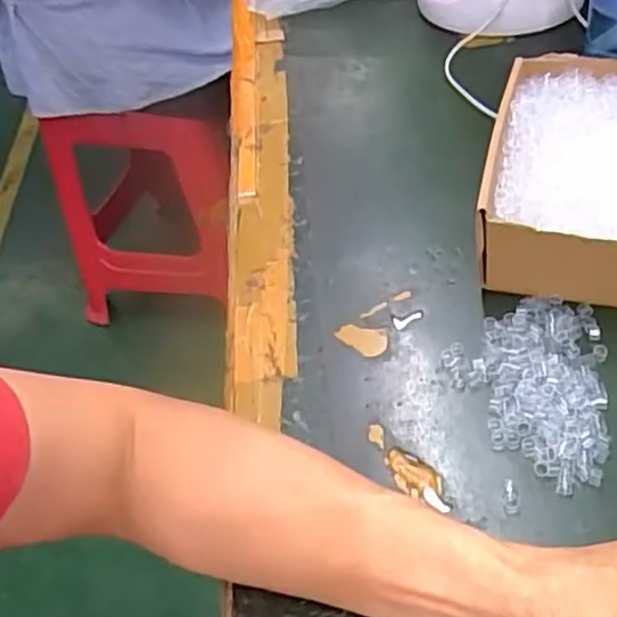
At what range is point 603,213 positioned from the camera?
41.9 cm

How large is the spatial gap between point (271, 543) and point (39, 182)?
147.7 cm

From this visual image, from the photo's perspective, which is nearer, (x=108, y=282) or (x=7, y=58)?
(x=7, y=58)

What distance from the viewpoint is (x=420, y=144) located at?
0.59 meters

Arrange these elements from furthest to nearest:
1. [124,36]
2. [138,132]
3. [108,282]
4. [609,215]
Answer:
[108,282], [138,132], [124,36], [609,215]

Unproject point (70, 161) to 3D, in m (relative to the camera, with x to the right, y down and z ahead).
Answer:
(-0.374, -0.244, 1.255)

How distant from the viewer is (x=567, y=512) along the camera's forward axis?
374 mm

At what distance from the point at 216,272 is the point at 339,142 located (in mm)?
721

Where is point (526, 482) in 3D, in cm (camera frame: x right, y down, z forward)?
(12.1, 9.5, 38.8)

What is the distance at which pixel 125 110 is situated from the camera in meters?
1.10

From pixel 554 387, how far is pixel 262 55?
0.48m

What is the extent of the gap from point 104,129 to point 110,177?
1.167 feet

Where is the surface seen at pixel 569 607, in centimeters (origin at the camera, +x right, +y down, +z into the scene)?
(10.4, 11.7, 27.9)

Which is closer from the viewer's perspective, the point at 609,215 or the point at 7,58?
the point at 609,215

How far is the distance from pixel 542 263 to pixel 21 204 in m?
1.49

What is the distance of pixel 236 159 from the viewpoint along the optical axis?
614 millimetres

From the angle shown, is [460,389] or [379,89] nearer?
[460,389]

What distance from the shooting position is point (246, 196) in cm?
57.6

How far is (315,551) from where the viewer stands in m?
0.34

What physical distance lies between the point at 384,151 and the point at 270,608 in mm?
368

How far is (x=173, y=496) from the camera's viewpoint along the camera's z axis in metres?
0.36

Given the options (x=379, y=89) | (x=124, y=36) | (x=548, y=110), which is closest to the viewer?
(x=548, y=110)

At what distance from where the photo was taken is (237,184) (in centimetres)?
59.5
